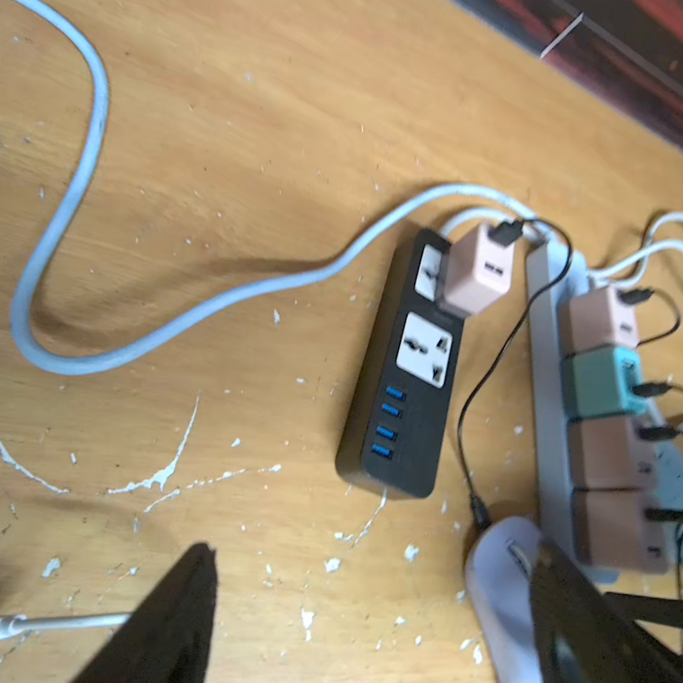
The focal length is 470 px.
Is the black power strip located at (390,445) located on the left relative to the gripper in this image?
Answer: no
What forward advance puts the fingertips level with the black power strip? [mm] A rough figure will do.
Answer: around 130mm
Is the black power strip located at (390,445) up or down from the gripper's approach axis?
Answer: down
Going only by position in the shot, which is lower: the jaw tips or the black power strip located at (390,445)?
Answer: the jaw tips
